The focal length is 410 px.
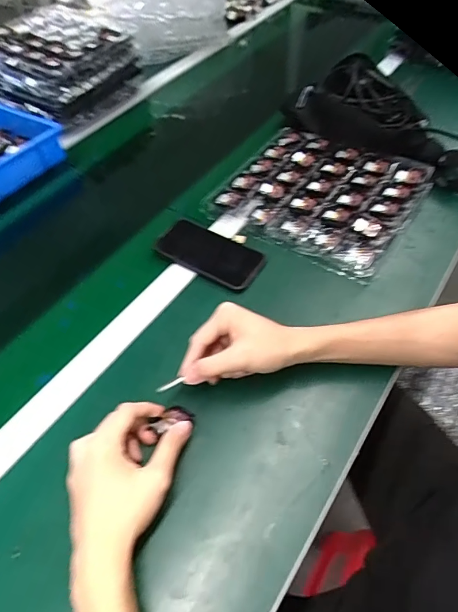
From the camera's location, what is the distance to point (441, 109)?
0.755 metres

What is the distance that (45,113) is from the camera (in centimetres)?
83.4

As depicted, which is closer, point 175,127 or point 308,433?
point 308,433

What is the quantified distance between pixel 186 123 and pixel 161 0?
30.0 cm

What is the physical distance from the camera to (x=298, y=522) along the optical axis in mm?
400

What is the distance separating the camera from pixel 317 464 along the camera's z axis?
43.0 centimetres

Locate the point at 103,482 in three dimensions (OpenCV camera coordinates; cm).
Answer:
(-11.5, 16.2, 37.9)

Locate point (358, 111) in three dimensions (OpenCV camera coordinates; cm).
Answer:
(21.5, -32.2, 68.2)

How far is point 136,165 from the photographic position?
110.6 centimetres

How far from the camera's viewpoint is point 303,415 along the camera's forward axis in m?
0.464

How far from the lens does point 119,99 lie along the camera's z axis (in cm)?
91.7

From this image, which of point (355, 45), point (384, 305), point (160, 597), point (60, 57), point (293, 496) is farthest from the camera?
point (355, 45)

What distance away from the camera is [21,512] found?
0.415 m

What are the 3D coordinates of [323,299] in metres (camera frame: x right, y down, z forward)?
(0.129, -0.009, 0.561)

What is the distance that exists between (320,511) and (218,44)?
1.031m

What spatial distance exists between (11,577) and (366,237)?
567mm

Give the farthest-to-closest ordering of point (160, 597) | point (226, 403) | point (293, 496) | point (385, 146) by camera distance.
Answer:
point (385, 146) > point (226, 403) > point (293, 496) > point (160, 597)

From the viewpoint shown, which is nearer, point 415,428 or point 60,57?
point 415,428

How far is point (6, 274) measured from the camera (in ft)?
3.753

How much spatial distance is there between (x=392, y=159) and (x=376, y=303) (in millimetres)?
265

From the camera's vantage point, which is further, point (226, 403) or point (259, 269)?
point (259, 269)

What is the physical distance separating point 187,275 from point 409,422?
0.396 metres
